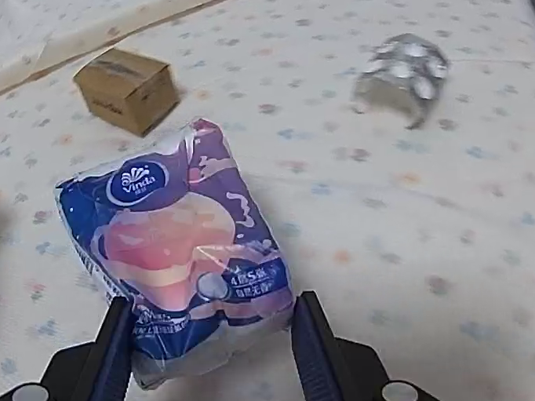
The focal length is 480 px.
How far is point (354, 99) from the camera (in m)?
0.234
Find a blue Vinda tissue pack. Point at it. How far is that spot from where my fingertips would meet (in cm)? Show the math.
Where the fingertips would meet: pixel (215, 315), depth ≈ 12.9 cm
Blue Vinda tissue pack: pixel (176, 239), depth ≈ 12.8 cm
Forward = object depth − fingertip depth = 12.8 − 12.9 = -0.1 cm
Right of the fingertips ≈ -1.0 cm
Down from the fingertips ≈ -2.1 cm
Straight-line distance = √(forward² + right² + down²) = √((-0.1)² + (-1.0)² + (-2.1)²) = 2.3 cm
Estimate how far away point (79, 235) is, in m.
0.135
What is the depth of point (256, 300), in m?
0.115
